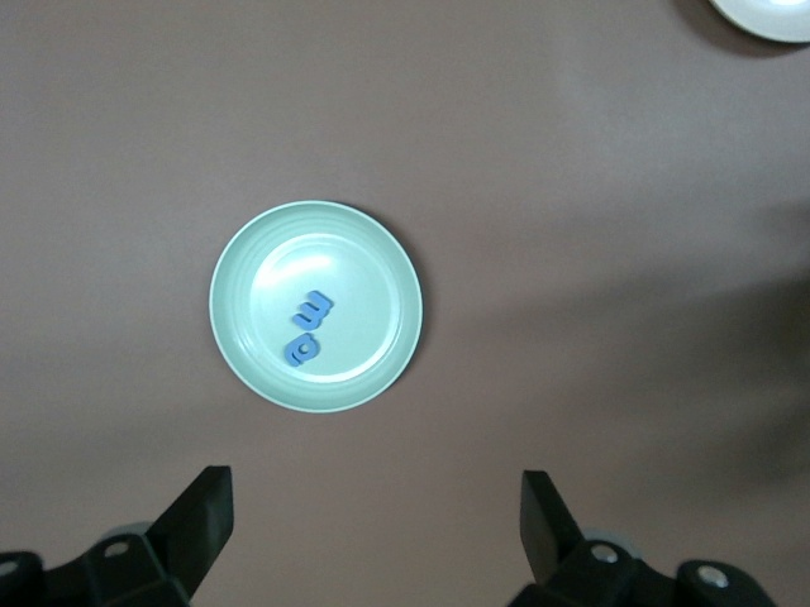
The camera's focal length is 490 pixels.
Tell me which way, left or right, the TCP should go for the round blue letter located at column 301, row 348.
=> Left
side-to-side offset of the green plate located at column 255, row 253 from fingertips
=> 13.6 cm to the left
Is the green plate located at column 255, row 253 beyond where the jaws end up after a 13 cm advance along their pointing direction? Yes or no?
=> Yes
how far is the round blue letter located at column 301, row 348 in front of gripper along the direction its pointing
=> 31.8 cm
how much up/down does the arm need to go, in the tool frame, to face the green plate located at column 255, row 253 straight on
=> 8.8 cm up
